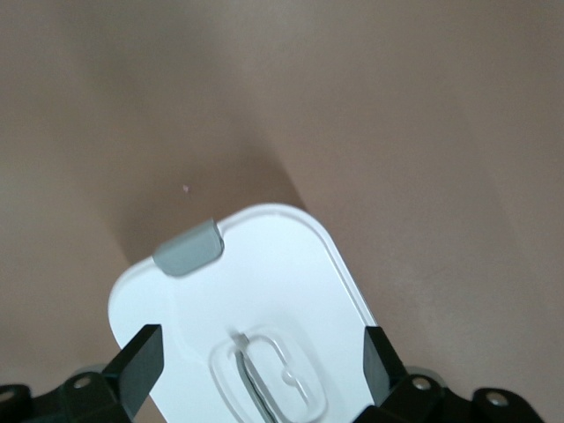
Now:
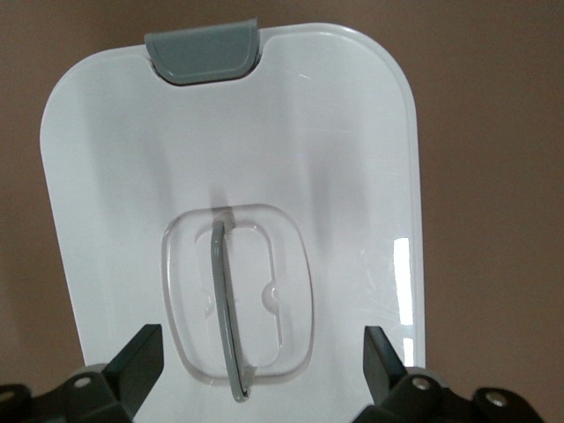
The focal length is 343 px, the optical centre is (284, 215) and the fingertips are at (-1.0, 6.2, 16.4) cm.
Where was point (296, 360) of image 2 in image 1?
[321, 409]
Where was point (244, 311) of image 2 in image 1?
[275, 391]
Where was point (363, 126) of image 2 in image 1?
[303, 262]
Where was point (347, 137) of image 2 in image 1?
[296, 273]
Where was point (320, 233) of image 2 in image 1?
[302, 329]
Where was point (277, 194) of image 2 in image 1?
[266, 316]
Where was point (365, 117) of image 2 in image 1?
[302, 256]
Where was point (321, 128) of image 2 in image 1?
[277, 271]
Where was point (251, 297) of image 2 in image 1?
[275, 380]
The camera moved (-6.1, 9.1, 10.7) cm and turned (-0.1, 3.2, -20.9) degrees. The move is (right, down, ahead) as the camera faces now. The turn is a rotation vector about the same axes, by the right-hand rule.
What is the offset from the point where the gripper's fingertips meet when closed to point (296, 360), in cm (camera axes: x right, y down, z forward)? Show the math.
In image 1: (321, 409)
Lens distortion: small
Corrected for the turn = (321, 409) rotated by (0.1, -3.2, 20.9) degrees = (231, 405)
Parallax in x = 231 - 296 = -65 px
Pixels from centre = 231 - 284 = -53 px
Depth = (focal length * move right - pixels from centre * move ahead) / parallax = (343 * (-6.1) - (-53) * 10.7) / (-65) = (-2092.3 - (-567.1)) / (-65) = -1525.2 / (-65) = 23.5 cm
Right of the camera = (x - centre x) * depth / focal length = (296 - 284) * 23.5 / 343 = 0.8 cm
Down from the camera = (y - centre y) * depth / focal length = (360 - 215) * 23.5 / 343 = 9.9 cm
From the fingertips = (right, down, depth) - fingertips = (0.8, 9.9, 23.5) - (-1.0, 6.2, 16.4) = (1.8, 3.7, 7.1) cm
Between the fingers? no
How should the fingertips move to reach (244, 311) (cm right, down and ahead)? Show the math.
In image 1: (275, 391)
Lens distortion: small
Corrected for the turn = (275, 391) rotated by (0.1, -3.2, 20.9) degrees = (194, 373)
Parallax in y = 373 - 311 = 62 px
Pixels from centre = 373 - 215 = 158 px
Depth = (focal length * move down - pixels from centre * move ahead) / parallax = (343 * 9.1 - 158 * 10.7) / 62 = (3121.3 - 1690.6) / 62 = 1430.7 / 62 = 23.1 cm
Right of the camera = (x - centre x) * depth / focal length = (244 - 284) * 23.1 / 343 = -2.7 cm
Down from the camera = (y - centre y) * depth / focal length = (311 - 215) * 23.1 / 343 = 6.5 cm
From the fingertips = (right, down, depth) - fingertips = (-2.7, 6.5, 23.1) - (-1.0, 6.2, 16.4) = (-1.7, 0.3, 6.7) cm
Between the fingers? no
